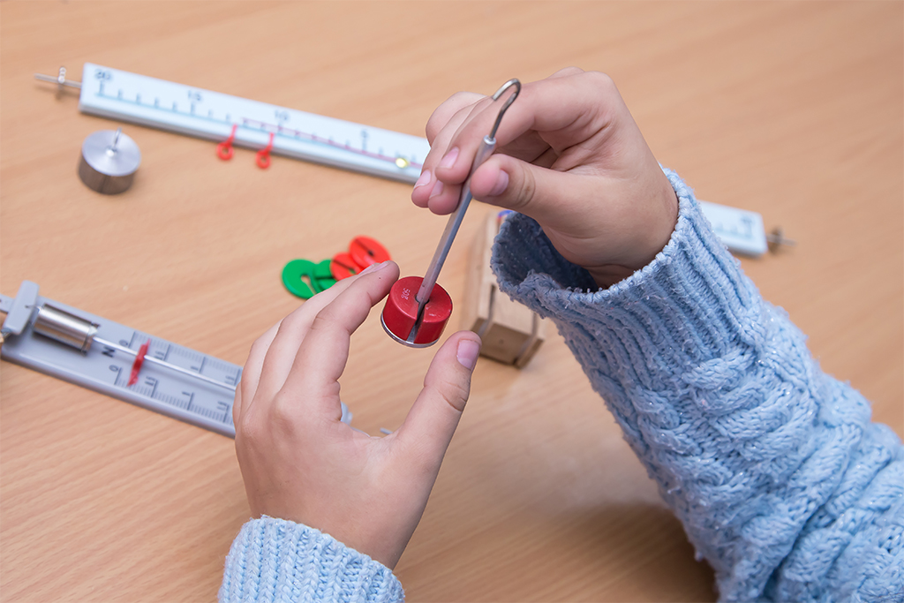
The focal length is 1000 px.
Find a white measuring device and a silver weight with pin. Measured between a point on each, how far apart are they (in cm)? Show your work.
White measuring device: at (311, 139), depth: about 55.3 cm
Silver weight with pin: at (109, 161), depth: about 49.6 cm
Gap in the image plane: about 9.5 cm
Depth gap = 55.3 - 49.6 = 5.7 cm
Straight-line distance = sqrt(gap in the image plane^2 + depth gap^2) = sqrt(9.5^2 + 5.7^2) = 11.1 cm
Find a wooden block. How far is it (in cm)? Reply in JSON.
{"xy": [496, 307], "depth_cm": 50.0}
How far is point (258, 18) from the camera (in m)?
0.602
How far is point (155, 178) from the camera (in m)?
0.519
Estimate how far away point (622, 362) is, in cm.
42.5
